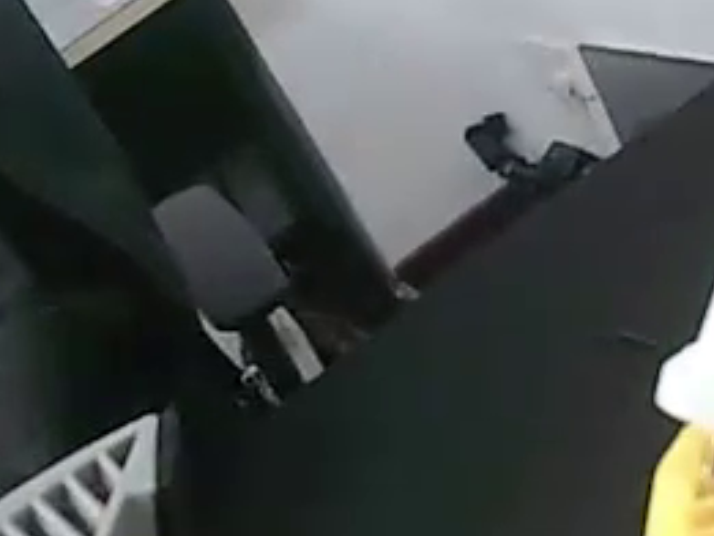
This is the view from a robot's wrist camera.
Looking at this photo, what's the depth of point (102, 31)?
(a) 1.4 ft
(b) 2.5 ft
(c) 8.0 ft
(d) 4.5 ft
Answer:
d
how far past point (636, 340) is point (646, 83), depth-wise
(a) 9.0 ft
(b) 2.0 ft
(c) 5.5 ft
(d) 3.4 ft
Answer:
d
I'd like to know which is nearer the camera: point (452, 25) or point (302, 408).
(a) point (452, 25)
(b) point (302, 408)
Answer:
b
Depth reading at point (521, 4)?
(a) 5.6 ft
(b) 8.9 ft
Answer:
a
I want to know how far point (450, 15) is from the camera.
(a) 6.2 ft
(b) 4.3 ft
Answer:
a
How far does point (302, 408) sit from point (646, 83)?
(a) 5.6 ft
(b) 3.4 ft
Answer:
b
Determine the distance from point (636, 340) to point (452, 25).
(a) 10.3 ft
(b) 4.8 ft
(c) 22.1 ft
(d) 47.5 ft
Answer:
b
